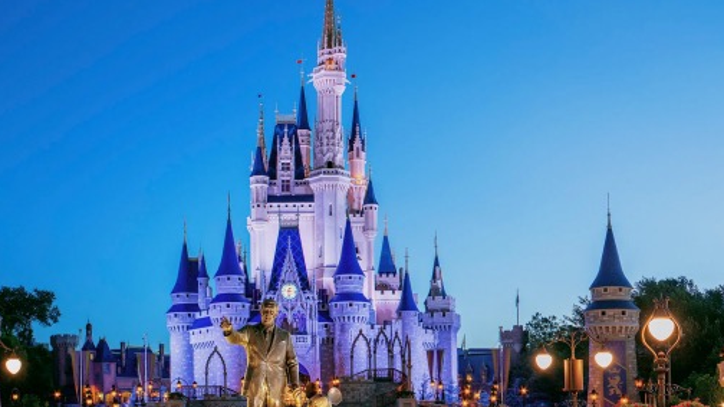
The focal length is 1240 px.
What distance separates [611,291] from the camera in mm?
55155

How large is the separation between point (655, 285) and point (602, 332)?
2788cm

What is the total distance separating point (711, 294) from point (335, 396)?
6667 cm

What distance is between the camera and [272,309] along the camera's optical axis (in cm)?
1538

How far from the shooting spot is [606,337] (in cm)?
5428

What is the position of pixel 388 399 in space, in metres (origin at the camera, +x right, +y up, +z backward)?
(1.32, -9.67, -61.15)

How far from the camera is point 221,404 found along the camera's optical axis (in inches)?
2352

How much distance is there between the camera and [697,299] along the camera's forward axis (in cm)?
7633

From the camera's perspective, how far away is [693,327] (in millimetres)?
67952

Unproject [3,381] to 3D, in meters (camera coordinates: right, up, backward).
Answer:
(-22.50, -11.17, -76.34)

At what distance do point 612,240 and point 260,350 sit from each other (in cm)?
4339

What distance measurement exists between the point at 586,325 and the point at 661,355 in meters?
35.7

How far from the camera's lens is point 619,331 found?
54.1m

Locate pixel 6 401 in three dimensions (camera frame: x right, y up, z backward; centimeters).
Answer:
(-2208, -1231, -7551)

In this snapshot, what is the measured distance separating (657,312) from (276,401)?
7699 mm

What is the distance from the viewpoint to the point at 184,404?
52524 mm

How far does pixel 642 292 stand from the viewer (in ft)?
263

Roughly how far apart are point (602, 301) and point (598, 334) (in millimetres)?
1505
